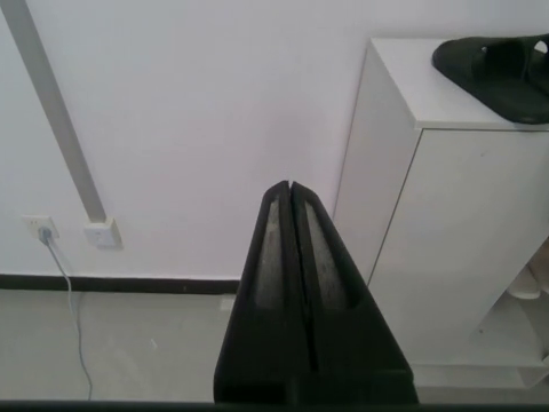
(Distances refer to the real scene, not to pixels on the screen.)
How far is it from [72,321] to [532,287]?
1157 mm

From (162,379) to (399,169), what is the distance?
0.82m

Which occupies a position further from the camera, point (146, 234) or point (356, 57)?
point (146, 234)

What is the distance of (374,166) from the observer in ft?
1.99

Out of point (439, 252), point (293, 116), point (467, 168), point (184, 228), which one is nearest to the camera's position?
point (467, 168)

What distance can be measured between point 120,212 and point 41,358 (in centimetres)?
47.3

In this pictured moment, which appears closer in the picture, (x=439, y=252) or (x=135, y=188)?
(x=439, y=252)

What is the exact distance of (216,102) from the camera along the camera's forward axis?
72.5cm

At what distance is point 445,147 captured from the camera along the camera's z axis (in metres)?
0.46

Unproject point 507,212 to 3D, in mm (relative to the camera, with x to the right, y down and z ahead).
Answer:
(333, 9, 546)

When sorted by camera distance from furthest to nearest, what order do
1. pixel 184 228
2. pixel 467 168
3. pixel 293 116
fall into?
pixel 184 228 > pixel 293 116 > pixel 467 168

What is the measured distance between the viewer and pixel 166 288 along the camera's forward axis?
1095 mm

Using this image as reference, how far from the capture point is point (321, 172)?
842 millimetres

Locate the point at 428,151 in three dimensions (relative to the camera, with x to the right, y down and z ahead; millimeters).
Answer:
(187, -66, 464)

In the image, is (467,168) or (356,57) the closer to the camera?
(467,168)

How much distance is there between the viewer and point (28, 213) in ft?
2.93

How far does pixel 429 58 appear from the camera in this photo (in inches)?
22.84

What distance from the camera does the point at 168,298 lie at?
3.615 feet

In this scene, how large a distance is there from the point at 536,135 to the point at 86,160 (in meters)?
0.80

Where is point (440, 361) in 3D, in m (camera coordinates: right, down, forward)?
(0.396, 0.370, 0.900)

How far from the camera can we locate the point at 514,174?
0.50 metres

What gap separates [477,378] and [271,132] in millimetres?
879

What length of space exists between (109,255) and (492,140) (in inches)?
36.48
